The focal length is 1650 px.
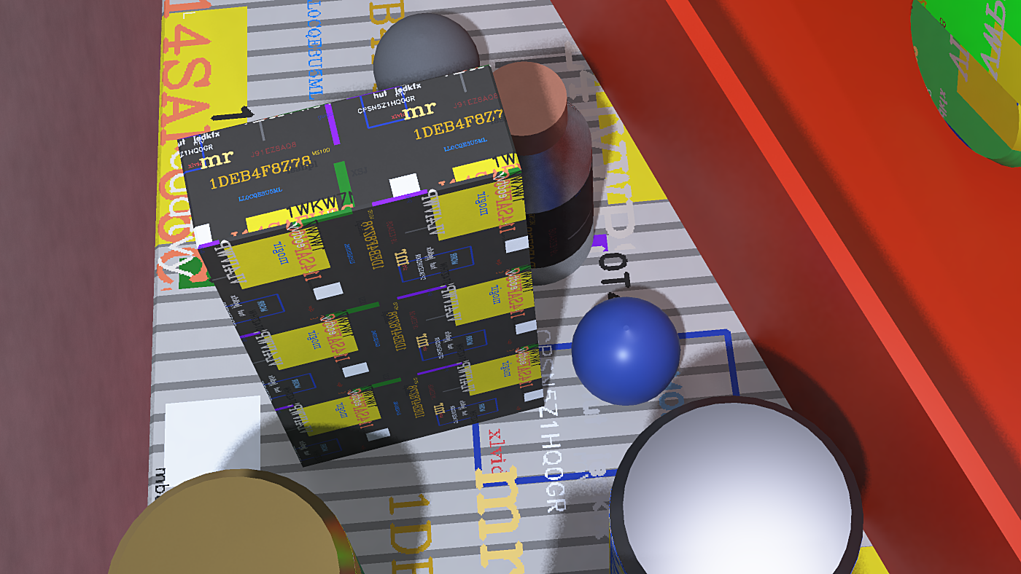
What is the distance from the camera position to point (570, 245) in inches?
24.37

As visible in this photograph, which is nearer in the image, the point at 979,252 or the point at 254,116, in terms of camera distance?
the point at 979,252

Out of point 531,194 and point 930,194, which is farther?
point 930,194

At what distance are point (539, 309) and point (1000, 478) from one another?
7.09 inches

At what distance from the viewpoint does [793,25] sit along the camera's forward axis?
683 mm

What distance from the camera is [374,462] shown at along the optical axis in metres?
0.61

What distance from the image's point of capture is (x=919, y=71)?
669mm

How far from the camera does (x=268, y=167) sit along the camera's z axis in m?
0.47

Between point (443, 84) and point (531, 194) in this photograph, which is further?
point (531, 194)

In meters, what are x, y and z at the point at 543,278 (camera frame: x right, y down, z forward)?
(0.013, -0.003, 0.634)

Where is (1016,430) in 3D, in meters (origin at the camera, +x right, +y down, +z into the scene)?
(0.183, 0.052, 0.599)

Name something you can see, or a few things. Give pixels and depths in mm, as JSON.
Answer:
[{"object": "box", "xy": [374, 261], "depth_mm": 486}]

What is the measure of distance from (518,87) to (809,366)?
5.45 inches

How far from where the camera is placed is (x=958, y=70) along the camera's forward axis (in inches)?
24.49

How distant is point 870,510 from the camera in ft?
1.87

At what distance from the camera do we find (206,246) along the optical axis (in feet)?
1.49

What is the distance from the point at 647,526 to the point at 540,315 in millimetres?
167

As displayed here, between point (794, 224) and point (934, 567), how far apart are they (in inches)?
4.71
